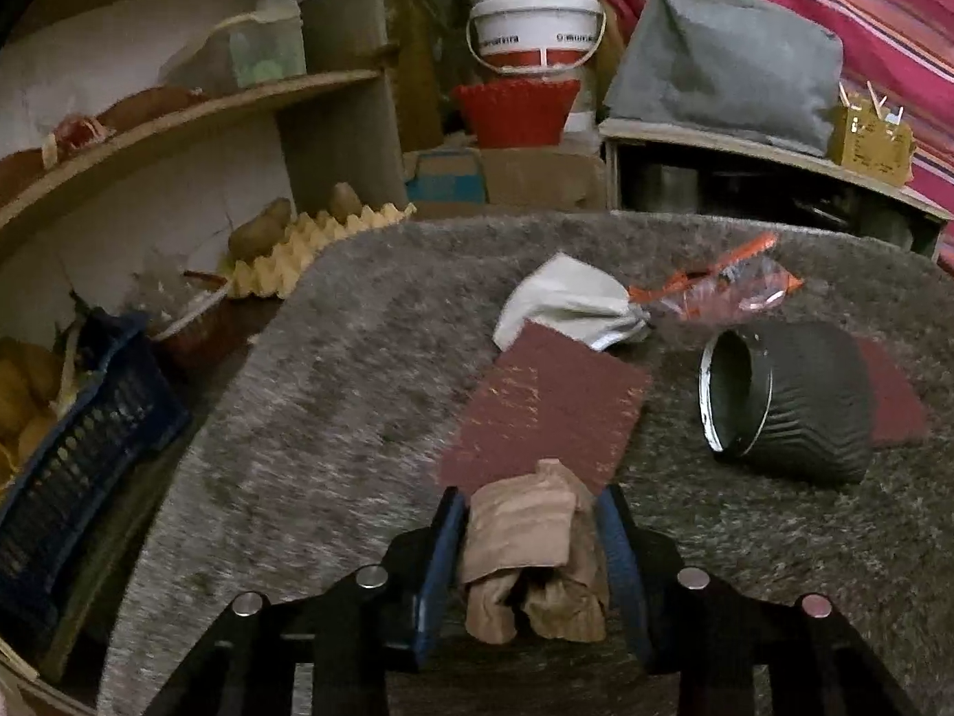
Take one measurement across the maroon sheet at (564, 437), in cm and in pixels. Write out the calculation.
True size: about 6.4 cm
Opposite edges: (470, 397), (620, 461)
Size in pixels = sqrt((620 - 470)^2 + (461 - 397)^2) = 163 px
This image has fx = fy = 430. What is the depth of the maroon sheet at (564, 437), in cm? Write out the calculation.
Depth = focal length * true size / size in pixels = 430 * 6.4 / 163 = 16.9 cm
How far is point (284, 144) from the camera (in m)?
0.620
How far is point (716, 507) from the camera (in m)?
0.156
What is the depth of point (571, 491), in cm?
10.5
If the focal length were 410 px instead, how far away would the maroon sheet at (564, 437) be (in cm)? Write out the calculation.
Depth = focal length * true size / size in pixels = 410 * 6.4 / 163 = 16.1 cm
